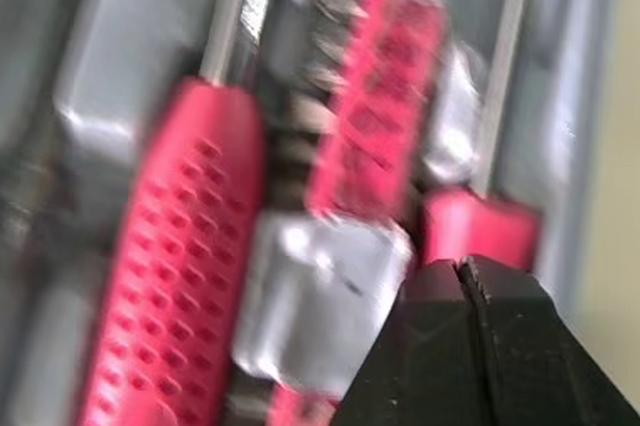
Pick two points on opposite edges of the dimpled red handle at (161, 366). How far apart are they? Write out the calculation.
True span ≈ 2.2 cm
Edges: (96, 351), (224, 381)
Span in the image = √((224 − 96)² + (381 − 351)²) = 131 px
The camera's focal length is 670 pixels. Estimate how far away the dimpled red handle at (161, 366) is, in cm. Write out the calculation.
Depth = focal length × true span ÷ span in the image = 670 × 2.2 ÷ 131 = 11.3 cm
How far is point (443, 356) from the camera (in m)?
0.068
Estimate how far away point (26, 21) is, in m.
0.120
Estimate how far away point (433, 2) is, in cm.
13.5
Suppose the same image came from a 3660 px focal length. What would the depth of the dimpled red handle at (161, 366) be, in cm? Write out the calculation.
Depth = focal length × true span ÷ span in the image = 3660 × 2.2 ÷ 131 = 61.5 cm
